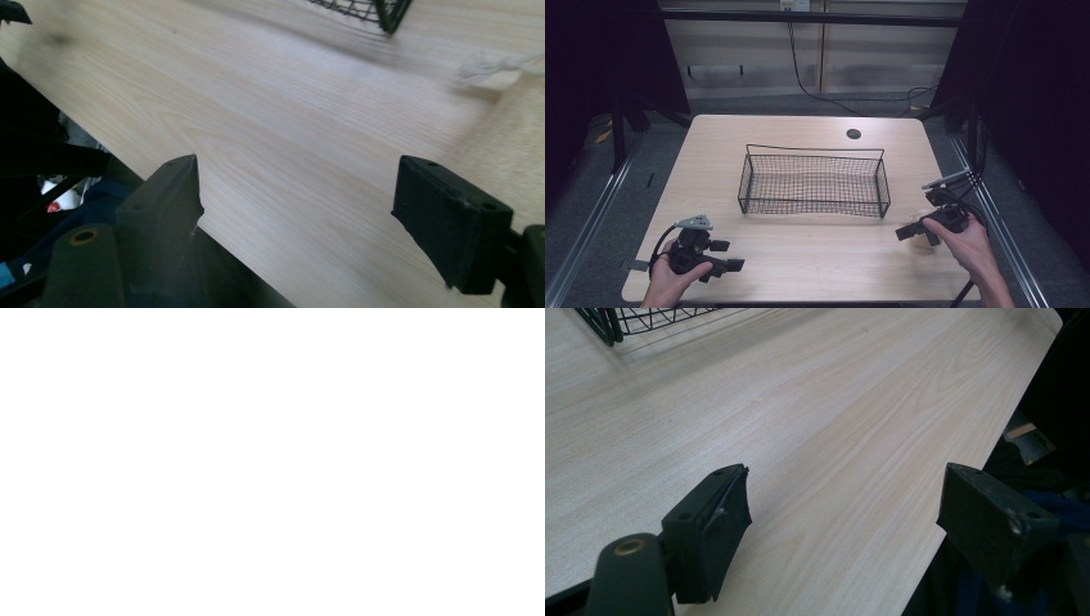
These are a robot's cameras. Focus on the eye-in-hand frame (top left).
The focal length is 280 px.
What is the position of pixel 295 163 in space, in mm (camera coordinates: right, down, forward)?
(17, 7, 210)

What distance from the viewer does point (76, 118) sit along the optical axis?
1.156 ft

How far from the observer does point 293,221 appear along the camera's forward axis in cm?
21.0

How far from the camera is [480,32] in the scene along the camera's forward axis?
157mm

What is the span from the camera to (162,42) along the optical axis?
0.276 metres

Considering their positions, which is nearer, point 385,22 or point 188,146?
point 385,22

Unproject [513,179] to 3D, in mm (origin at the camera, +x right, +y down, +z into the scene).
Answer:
(130, 14, 149)

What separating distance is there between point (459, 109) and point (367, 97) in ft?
0.175

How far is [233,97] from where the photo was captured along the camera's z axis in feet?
0.774

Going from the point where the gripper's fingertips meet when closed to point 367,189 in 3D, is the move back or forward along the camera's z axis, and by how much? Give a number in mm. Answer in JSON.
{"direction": "forward", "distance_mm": 73}

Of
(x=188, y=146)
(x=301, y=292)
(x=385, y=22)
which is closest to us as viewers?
(x=385, y=22)

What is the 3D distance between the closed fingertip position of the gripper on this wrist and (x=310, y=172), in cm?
9.4

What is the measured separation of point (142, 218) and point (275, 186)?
0.514ft

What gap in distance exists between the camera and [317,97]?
20.1 centimetres

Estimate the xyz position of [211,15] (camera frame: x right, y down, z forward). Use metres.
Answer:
(-0.054, -0.123, 0.247)

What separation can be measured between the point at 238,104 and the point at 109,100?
18.0 centimetres

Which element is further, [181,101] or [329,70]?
[181,101]

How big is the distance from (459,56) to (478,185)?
7.5 centimetres

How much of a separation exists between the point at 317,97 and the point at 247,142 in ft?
0.222

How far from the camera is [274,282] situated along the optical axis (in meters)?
0.219

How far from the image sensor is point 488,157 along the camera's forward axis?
155 millimetres

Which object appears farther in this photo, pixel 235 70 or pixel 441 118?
pixel 235 70

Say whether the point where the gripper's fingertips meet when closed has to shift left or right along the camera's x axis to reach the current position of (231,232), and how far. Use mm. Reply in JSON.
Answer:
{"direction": "left", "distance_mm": 43}

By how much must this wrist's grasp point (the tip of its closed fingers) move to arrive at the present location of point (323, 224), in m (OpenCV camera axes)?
(0.028, 0.044, 0.087)

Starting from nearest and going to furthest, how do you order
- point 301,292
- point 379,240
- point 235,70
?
point 379,240, point 301,292, point 235,70

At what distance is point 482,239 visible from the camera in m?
0.064
